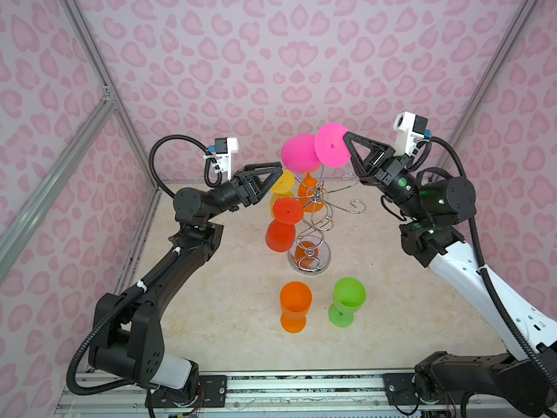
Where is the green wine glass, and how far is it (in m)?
(349, 294), 0.798 m
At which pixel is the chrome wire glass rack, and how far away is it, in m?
(310, 255), 0.986 m
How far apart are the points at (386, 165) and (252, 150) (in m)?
0.71
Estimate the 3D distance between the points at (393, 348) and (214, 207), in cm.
63.9
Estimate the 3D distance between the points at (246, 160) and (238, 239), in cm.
33.1
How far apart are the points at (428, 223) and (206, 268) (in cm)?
71.2
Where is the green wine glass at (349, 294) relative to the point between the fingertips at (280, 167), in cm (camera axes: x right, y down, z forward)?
18.8, 32.3, 17.6
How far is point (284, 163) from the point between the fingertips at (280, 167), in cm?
3.6
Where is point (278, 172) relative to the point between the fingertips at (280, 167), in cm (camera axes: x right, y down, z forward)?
-0.5, 1.3, -3.6
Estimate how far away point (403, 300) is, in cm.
90.3
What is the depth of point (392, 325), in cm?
85.4
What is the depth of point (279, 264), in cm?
98.9
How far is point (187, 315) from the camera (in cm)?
87.8
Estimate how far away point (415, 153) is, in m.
0.53
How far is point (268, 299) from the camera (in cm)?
91.6
